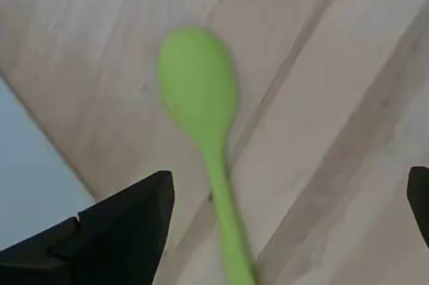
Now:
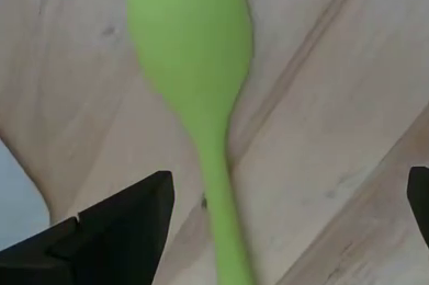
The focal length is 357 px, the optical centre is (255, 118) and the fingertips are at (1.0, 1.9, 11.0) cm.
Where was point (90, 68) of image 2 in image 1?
[131, 112]
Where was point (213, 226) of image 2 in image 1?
[217, 214]
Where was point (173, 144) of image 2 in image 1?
[187, 158]
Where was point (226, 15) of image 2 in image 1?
[221, 74]
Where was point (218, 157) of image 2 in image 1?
[219, 165]
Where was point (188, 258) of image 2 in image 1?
[199, 239]
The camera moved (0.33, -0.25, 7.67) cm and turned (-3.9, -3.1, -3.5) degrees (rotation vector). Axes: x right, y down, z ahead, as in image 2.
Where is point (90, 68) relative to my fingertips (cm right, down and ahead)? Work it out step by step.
In image 1: (131, 112)
Lens distortion: small
With the camera's turn undone = (131, 112) rotated by (3.9, 3.1, 3.5) degrees = (153, 81)
Disparity in x = 153 - 90 = 63 px
Pixels from centre = 153 - 255 = -102 px
Depth = (focal length · move right - pixels from centre · move ahead) / disparity = (357 · 0.33 - (-102) · 7.67) / 63 = (117.81 - (-782.34)) / 63 = 900.15 / 63 = 14.3 cm
Right of the camera = (x - centre x) · depth / focal length = (90 - 255) · 14.3 / 357 = -6.6 cm
Down from the camera = (y - centre y) · depth / focal length = (68 - 118) · 14.3 / 357 = -2.0 cm
Offset = (right, down, depth) - fingertips = (-6.6, -2.0, 14.3) - (1.0, 1.9, 11.0) = (-7.6, -3.9, 3.3) cm
Would closing now pinch that exact spot? no
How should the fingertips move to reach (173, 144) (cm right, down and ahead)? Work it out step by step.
In image 1: (187, 158)
Lens distortion: small
With the camera's turn undone = (187, 158) rotated by (3.9, 3.1, 3.5) degrees = (206, 130)
Disparity in x = 206 - 173 = 33 px
Pixels from centre = 206 - 255 = -49 px
Depth = (focal length · move right - pixels from centre · move ahead) / disparity = (357 · 0.33 - (-49) · 7.67) / 33 = (117.81 - (-375.83)) / 33 = 493.64 / 33 = 15.0 cm
Right of the camera = (x - centre x) · depth / focal length = (173 - 255) · 15.0 / 357 = -3.4 cm
Down from the camera = (y - centre y) · depth / focal length = (144 - 118) · 15.0 / 357 = 1.1 cm
Offset = (right, down, depth) - fingertips = (-3.4, 1.1, 15.0) - (1.0, 1.9, 11.0) = (-4.4, -0.8, 4.0) cm
Would closing now pinch that exact spot? no
